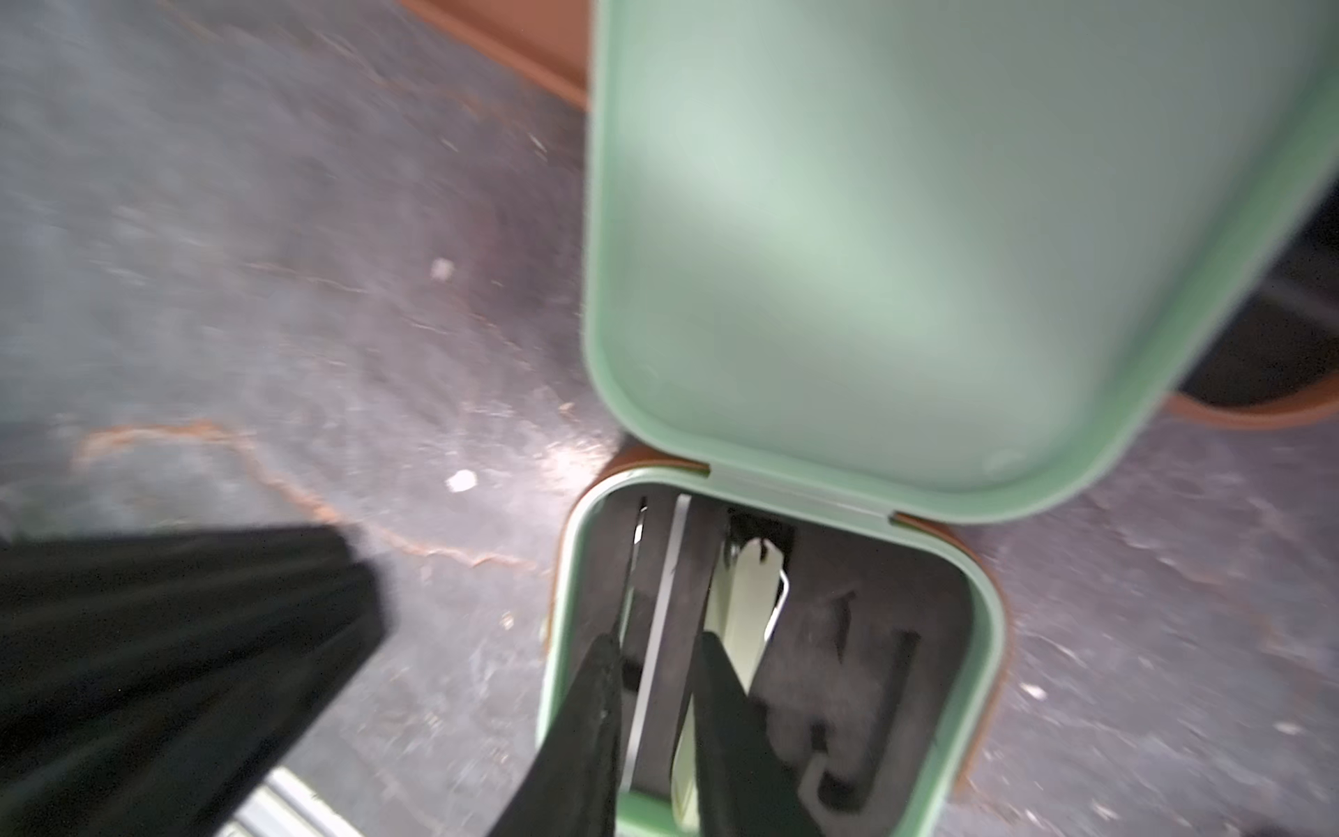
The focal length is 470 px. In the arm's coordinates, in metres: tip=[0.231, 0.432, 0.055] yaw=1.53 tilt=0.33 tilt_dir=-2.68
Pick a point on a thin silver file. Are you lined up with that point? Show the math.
Thin silver file: at (670, 572)
Spot straight below the gripper: (685, 571)
Gap right in the picture ≈ -0.004 m
Gap up in the picture ≈ -0.001 m
Picture right, in the arm's axes = (cos(yaw), sin(yaw)) = (cos(1.53), sin(1.53)) = (0.041, 0.999)
Picture up, in the arm's axes = (-sin(yaw), cos(yaw)) = (-0.999, 0.041)
Move = gap right × picture right + gap up × picture up = -0.004 × (0.041, 0.999) + (-0.001) × (-0.999, 0.041) = (0.001, -0.004) m
Target = tip + move = (0.231, 0.432) + (0.001, -0.004) = (0.232, 0.428) m
Length of the move = √(0.001² + (-0.004)²) = 0.004 m
Lined up (within 0.02 m)? 0.004 < 0.02, so yes
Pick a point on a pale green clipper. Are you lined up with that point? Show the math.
Pale green clipper: at (747, 602)
Spot straight below the gripper: (685, 571)
Gap right in the picture ≈ 0.017 m
Gap up in the picture ≈ -0.002 m
Picture right, in the arm's axes = (cos(yaw), sin(yaw)) = (cos(1.53), sin(1.53)) = (0.041, 0.999)
Picture up, in the arm's axes = (-sin(yaw), cos(yaw)) = (-0.999, 0.041)
Move = gap right × picture right + gap up × picture up = 0.017 × (0.041, 0.999) + (-0.002) × (-0.999, 0.041) = (0.003, 0.017) m
Target = tip + move = (0.231, 0.432) + (0.003, 0.017) = (0.234, 0.449) m
Length of the move = √(0.003² + 0.017²) = 0.017 m
Lined up (within 0.02 m)? 0.017 < 0.02, so yes
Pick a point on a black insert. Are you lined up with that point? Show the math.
Black insert: at (855, 616)
Spot straight below the gripper: (685, 571)
Gap right in the picture ≈ 0.046 m
Gap up in the picture ≈ -0.008 m
Picture right, in the arm's axes = (cos(yaw), sin(yaw)) = (cos(1.53), sin(1.53)) = (0.041, 0.999)
Picture up, in the arm's axes = (-sin(yaw), cos(yaw)) = (-0.999, 0.041)
Move = gap right × picture right + gap up × picture up = 0.046 × (0.041, 0.999) + (-0.008) × (-0.999, 0.041) = (0.010, 0.046) m
Target = tip + move = (0.231, 0.432) + (0.010, 0.046) = (0.241, 0.478) m
Length of the move = √(0.010² + 0.046²) = 0.047 m
Lined up (within 0.02 m)? 0.047 ≥ 0.02, so no
